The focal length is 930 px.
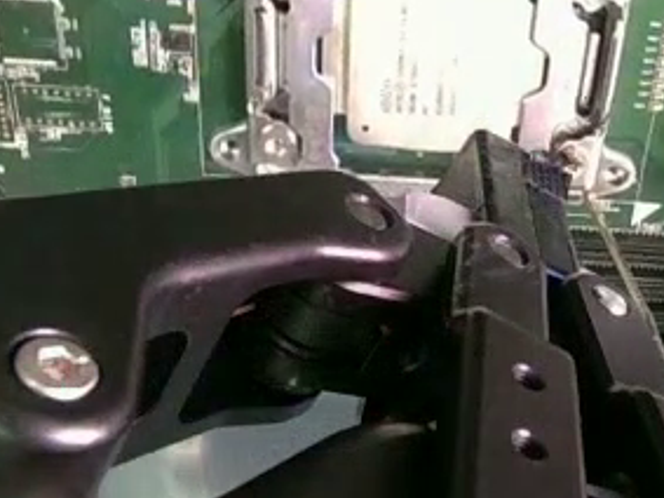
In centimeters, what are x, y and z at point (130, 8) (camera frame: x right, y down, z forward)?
(-4.5, -5.4, 21.3)

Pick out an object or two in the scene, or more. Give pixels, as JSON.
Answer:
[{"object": "thin metal lever rod", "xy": [613, 250]}]

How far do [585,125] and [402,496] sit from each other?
5.97 inches

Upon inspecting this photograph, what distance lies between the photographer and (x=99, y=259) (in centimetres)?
8.6

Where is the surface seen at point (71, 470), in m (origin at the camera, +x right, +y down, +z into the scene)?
(-0.019, 0.016, 0.071)

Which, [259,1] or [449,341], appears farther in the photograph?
[259,1]

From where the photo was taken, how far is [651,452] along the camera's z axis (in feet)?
0.301

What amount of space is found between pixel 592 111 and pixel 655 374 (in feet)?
0.377

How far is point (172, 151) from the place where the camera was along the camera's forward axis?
23.1 cm

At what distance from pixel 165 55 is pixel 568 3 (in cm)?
9.2

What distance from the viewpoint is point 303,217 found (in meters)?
0.106

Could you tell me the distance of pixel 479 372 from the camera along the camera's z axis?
0.294 ft

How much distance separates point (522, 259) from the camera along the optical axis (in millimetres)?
122

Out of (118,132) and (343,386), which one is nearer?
(343,386)

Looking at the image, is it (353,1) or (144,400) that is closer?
(144,400)

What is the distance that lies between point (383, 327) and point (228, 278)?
0.024 m

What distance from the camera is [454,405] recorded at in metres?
0.087

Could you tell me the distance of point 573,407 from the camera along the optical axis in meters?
0.091
